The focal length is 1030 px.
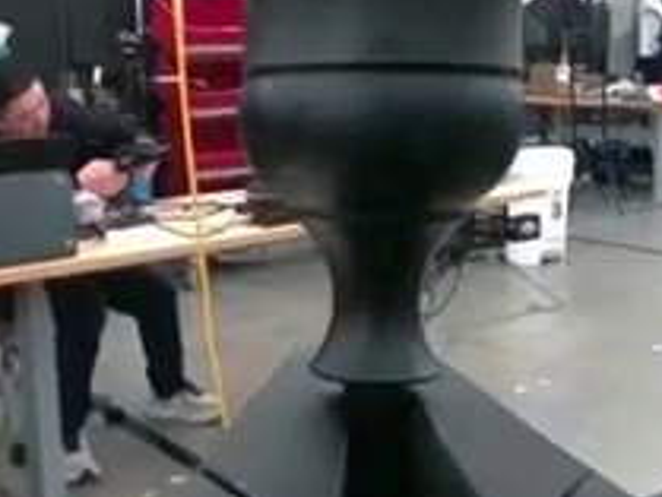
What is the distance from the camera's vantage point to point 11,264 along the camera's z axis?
2.105 meters

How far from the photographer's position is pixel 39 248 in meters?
2.150

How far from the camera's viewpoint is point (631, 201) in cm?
635.9

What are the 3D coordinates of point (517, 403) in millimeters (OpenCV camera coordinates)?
(600, 503, 3421)

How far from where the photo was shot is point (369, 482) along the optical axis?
0.092 m

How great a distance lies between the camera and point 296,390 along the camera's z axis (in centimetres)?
9.3

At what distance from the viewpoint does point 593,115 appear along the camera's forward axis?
19.452ft

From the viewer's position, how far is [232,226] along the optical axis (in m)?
2.512

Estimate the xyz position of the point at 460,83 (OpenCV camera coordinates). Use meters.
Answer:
(0.011, -0.015, 0.093)

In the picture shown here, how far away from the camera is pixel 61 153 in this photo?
85.84 inches

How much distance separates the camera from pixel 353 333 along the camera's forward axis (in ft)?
0.328

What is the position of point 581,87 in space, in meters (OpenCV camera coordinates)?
(1.377, -0.905, 5.783)
